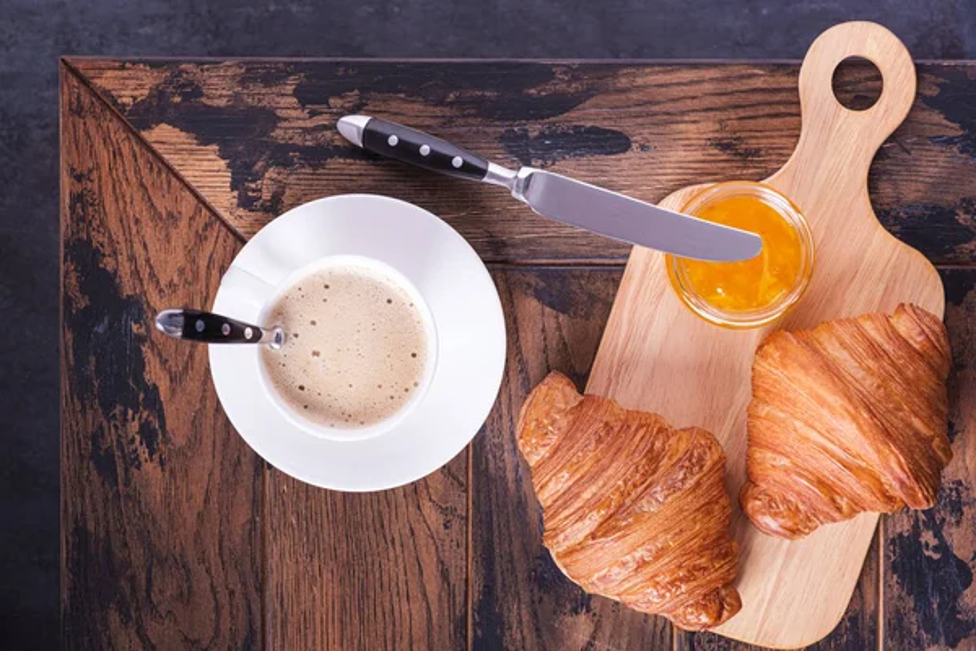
Judging from the image, the butter knife is about 22.1 centimetres long.
In reality, the butter knife is 2.1 centimetres wide.
The butter knife has a depth from the camera of 74.3 centimetres.
The glass jar has a width of 7.5 centimetres.
